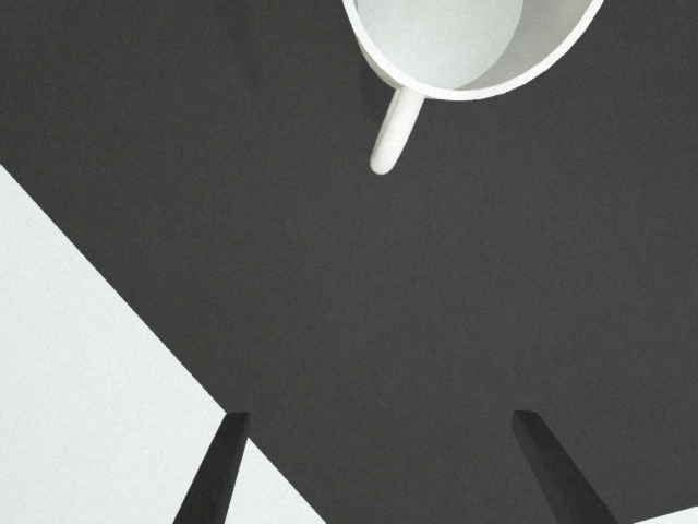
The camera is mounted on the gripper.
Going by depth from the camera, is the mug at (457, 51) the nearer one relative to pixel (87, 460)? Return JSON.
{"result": true}

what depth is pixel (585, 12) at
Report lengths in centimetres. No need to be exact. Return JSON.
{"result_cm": 12}

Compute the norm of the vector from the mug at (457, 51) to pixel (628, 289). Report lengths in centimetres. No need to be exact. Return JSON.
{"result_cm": 18}

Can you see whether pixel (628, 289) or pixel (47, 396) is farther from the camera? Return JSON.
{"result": "pixel (47, 396)"}

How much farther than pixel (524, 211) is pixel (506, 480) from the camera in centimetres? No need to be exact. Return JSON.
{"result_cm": 9}

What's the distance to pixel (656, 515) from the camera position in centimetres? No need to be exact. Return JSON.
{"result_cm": 32}

